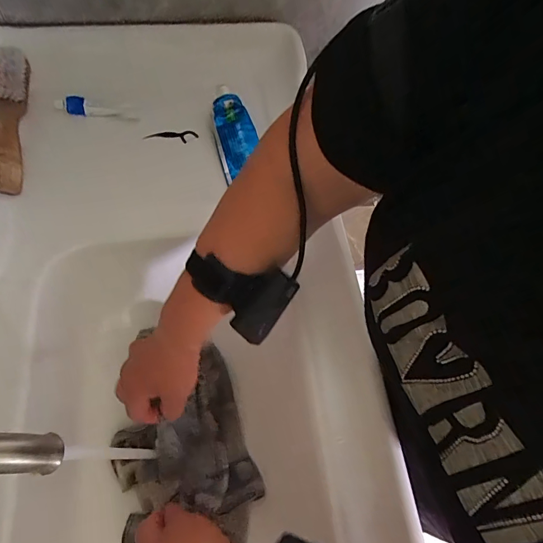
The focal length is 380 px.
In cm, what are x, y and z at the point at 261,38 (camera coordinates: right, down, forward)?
(-2.1, -31.7, 58.3)

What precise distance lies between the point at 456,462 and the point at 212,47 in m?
0.564

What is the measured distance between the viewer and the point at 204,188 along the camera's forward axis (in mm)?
544

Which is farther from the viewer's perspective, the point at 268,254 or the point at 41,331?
the point at 41,331

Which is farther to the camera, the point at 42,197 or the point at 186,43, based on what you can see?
the point at 186,43

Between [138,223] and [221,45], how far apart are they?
26.9cm

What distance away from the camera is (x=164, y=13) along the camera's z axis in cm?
53.7

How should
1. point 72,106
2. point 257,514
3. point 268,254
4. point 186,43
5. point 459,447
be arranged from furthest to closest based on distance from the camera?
1. point 186,43
2. point 72,106
3. point 257,514
4. point 268,254
5. point 459,447

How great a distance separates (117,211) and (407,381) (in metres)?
0.417

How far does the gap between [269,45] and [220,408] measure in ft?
1.656

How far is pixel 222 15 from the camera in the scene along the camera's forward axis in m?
0.565

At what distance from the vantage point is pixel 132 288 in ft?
1.538

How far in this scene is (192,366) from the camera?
0.371 metres

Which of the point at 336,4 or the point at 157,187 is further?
the point at 336,4

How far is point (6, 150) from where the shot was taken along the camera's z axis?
436mm

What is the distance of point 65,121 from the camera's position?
49.8cm

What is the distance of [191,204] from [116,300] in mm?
172

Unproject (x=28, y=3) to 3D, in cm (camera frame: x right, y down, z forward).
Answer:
(-29.9, -32.1, 47.5)

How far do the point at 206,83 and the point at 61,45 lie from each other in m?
0.192

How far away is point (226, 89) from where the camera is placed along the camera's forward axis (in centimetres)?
54.5

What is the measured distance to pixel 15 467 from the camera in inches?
8.93

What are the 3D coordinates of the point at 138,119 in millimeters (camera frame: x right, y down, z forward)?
(-180, -196, 515)

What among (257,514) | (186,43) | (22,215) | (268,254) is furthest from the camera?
(186,43)
